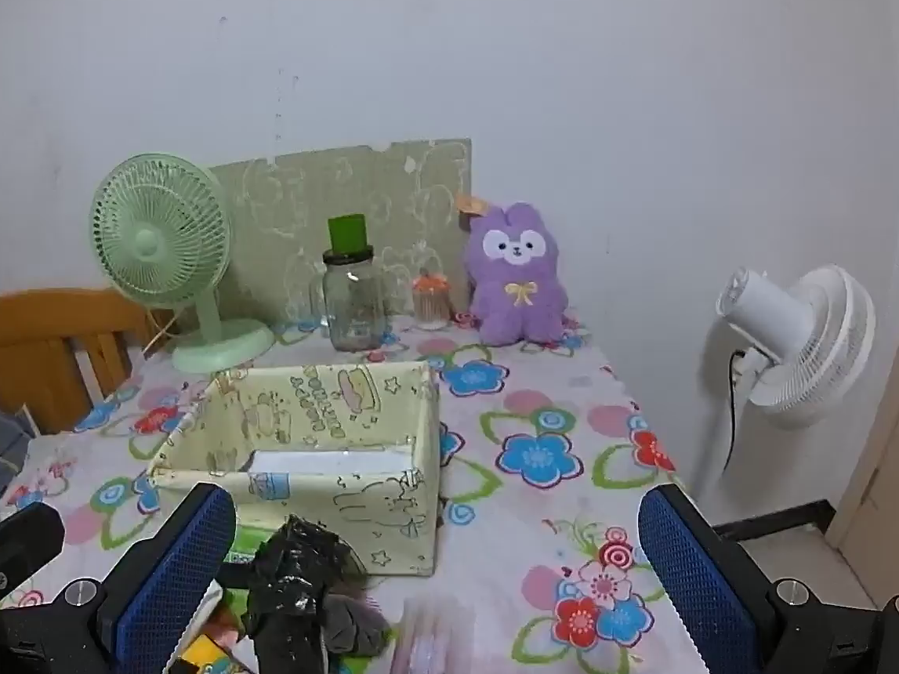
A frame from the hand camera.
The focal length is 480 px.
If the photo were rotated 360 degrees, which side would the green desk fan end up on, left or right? left
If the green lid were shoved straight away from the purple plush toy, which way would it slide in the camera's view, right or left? left
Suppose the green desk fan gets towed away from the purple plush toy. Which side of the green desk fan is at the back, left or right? right
